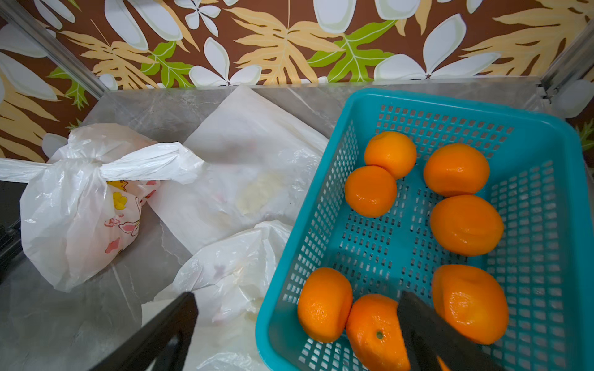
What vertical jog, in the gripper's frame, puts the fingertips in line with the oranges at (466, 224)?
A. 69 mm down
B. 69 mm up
A.
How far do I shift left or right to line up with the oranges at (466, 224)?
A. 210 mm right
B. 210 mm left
A.
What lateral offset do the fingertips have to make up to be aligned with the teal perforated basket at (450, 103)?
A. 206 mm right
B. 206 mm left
A.
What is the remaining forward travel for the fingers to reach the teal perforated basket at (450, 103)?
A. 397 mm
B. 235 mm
B.
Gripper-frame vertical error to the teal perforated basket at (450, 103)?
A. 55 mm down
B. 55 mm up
B.
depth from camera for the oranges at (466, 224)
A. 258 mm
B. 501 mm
A.
